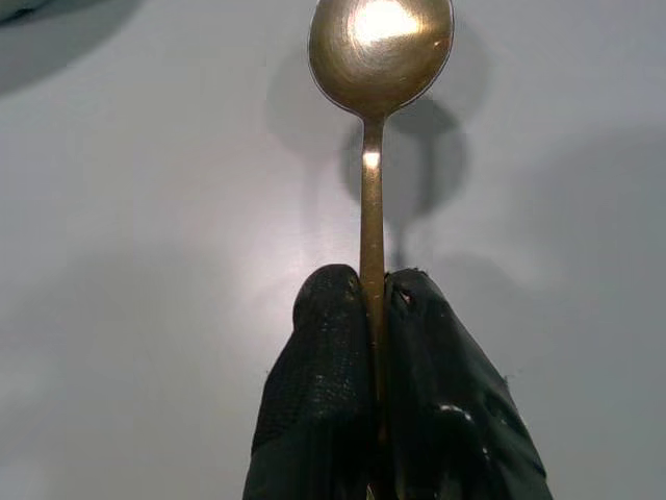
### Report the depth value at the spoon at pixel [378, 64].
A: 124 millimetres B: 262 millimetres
A: 124 millimetres

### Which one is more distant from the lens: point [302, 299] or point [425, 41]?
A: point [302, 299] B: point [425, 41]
B: point [425, 41]

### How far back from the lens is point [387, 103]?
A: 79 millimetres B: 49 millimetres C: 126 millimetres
C: 126 millimetres

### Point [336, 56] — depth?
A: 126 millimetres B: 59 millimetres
A: 126 millimetres

